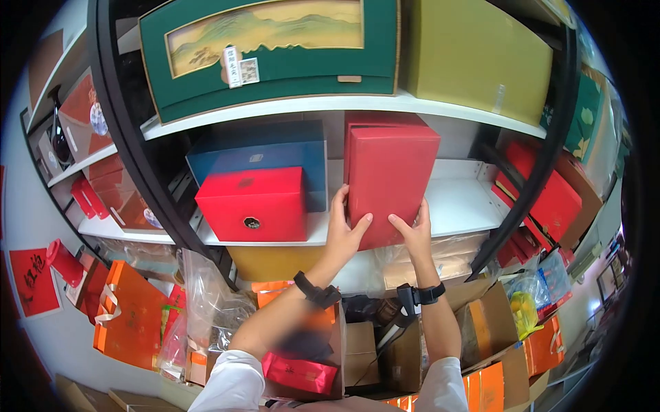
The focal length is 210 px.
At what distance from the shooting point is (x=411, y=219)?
1.397ft

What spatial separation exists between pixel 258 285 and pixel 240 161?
31.0 centimetres

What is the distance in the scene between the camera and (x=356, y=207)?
38.3cm

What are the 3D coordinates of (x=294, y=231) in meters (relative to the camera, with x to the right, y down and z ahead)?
(-0.049, 0.062, 0.485)

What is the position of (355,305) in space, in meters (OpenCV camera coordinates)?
(0.299, 0.775, 1.459)

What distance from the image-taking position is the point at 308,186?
0.52m

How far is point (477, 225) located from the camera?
1.704 ft

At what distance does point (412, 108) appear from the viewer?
0.28 m

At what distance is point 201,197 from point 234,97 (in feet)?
0.78

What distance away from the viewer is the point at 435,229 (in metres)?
0.57

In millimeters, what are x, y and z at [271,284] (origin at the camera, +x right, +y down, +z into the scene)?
(-103, 185, 455)

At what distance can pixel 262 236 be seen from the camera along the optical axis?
498 mm

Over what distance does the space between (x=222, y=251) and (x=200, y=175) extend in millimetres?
339

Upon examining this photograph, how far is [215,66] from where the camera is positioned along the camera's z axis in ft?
0.80

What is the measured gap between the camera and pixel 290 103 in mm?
300

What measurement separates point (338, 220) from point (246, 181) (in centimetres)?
21.9

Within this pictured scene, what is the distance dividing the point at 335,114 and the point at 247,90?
0.27 metres

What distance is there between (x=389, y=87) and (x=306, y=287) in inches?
14.23
